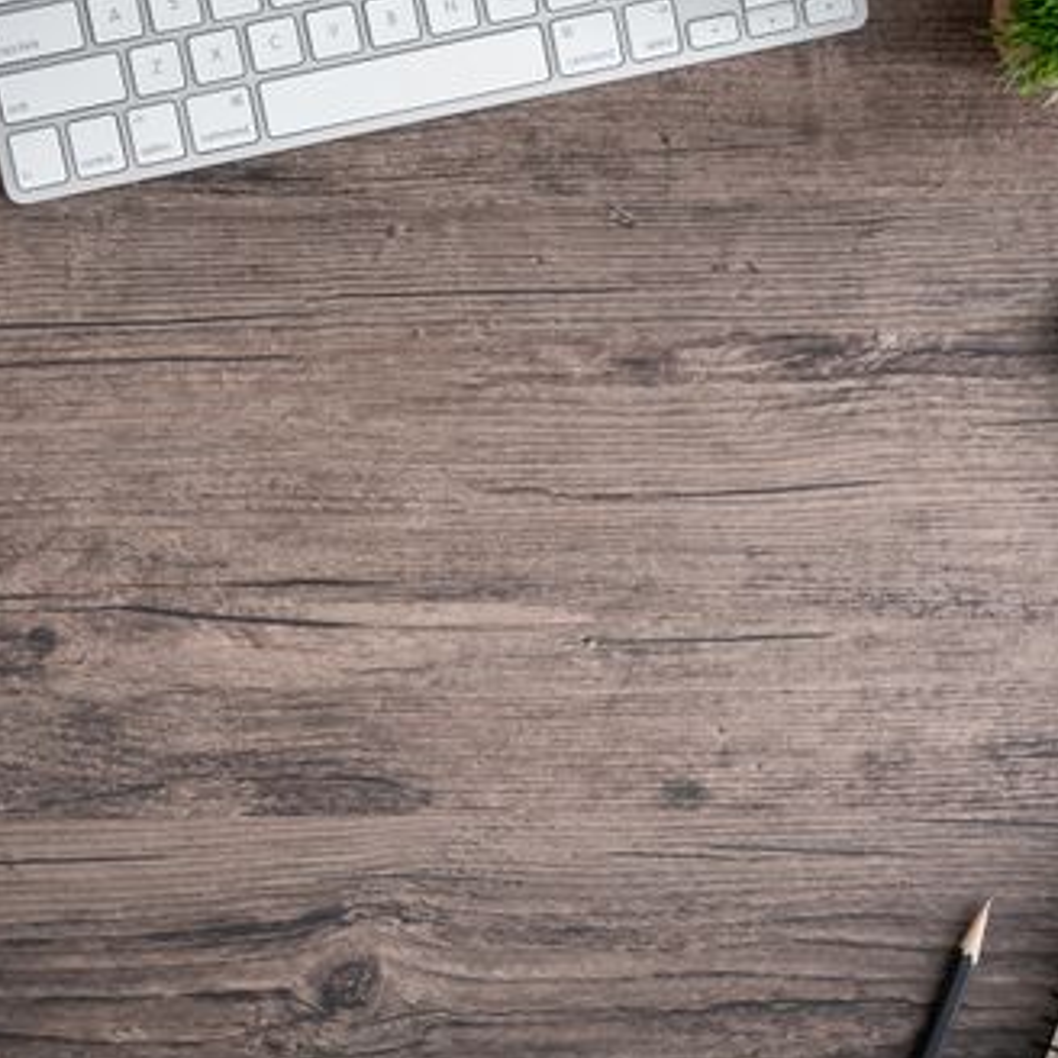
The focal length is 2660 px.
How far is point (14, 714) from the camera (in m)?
0.86
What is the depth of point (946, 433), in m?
0.89
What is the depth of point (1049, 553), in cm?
88.9
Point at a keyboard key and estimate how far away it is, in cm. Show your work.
Position in the image: (404, 82)
Opposite edges: (266, 108), (546, 53)
Span in the image = sqrt((546 - 266)**2 + (108 - 53)**2) = 285 px
Real span ~ 9.2 cm
Depth = focal length * real span / span in the image = 2660 * 9.2 / 285 = 85.9 cm
